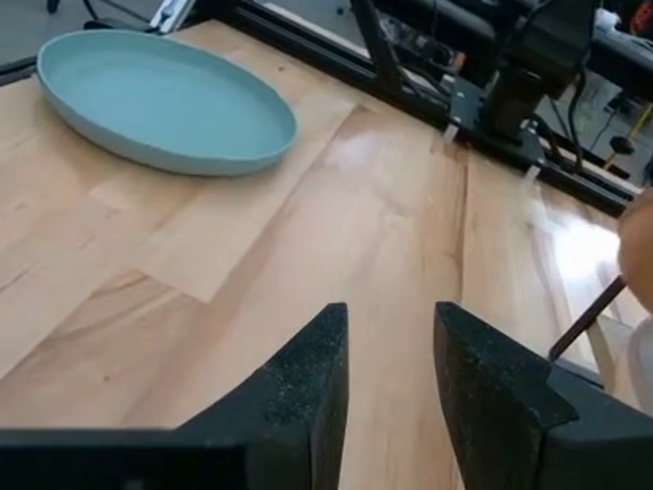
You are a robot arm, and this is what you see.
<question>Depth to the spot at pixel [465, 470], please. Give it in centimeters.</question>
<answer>roughly 9 centimeters</answer>
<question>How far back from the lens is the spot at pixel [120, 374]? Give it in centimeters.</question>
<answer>roughly 21 centimeters</answer>
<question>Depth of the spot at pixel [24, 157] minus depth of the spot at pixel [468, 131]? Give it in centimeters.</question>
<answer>roughly -27 centimeters</answer>
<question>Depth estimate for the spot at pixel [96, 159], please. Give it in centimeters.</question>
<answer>roughly 30 centimeters</answer>
